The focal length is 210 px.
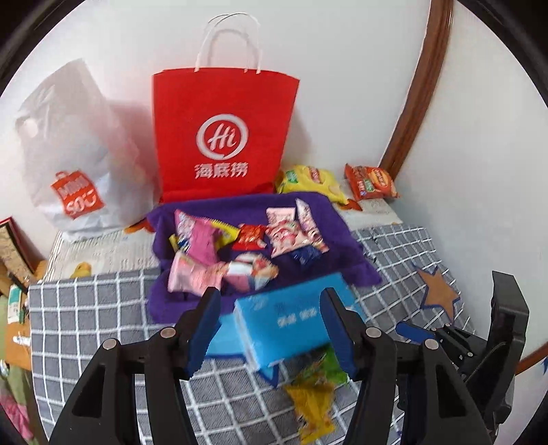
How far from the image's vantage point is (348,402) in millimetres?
207

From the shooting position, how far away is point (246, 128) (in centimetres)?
31.6

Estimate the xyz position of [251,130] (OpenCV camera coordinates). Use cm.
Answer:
(-3.0, -18.0, 32.0)

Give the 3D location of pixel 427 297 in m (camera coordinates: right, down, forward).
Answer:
(0.336, 0.128, 0.343)

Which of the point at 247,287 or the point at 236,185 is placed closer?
the point at 247,287

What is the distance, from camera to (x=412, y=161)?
563 millimetres

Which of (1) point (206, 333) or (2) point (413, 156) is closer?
(1) point (206, 333)

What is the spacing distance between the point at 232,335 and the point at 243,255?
0.110 meters

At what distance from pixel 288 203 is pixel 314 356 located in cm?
29.7

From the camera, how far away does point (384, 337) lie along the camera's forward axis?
6.6 centimetres

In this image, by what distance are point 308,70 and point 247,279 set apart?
1.473ft

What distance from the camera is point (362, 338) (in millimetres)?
69

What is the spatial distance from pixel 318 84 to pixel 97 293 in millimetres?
604

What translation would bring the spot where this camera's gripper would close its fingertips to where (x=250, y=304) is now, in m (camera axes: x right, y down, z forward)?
(-0.022, 0.044, 0.106)

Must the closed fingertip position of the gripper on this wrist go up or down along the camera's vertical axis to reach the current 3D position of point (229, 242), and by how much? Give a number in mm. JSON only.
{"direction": "up", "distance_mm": 27}

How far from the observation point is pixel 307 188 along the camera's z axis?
0.467 m

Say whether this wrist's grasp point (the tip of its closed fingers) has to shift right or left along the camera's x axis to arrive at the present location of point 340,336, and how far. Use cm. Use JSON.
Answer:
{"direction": "right", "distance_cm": 3.0}

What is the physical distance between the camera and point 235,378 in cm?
21.8

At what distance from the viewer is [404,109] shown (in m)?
0.487

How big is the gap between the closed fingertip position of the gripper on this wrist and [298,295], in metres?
0.134

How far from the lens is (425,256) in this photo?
442 millimetres

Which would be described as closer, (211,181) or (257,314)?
(257,314)

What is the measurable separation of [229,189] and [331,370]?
349 millimetres

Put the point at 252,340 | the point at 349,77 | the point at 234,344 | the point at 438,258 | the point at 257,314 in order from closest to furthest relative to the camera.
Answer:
the point at 252,340 < the point at 257,314 < the point at 234,344 < the point at 349,77 < the point at 438,258

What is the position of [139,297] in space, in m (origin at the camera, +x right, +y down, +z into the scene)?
(-0.190, 0.087, 0.256)

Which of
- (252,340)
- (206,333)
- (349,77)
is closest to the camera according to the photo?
(206,333)

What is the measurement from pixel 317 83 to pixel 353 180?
0.294 meters
